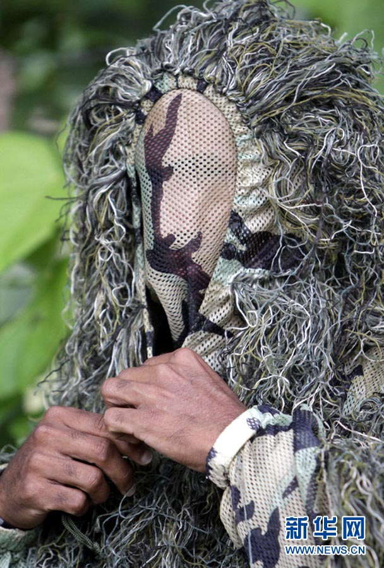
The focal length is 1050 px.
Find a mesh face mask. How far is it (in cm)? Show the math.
Position in the image: (184, 201)
Endpoints: (179, 344), (188, 91)
Span in pixels = √((188 − 179)² + (344 − 91)²) = 253 px
Real span ≈ 21.0 cm
Depth = focal length × real span / span in pixels = 1050 × 21.0 / 253 = 87.2 cm
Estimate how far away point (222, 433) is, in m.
0.779
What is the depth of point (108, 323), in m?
0.950
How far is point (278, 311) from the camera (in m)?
0.858
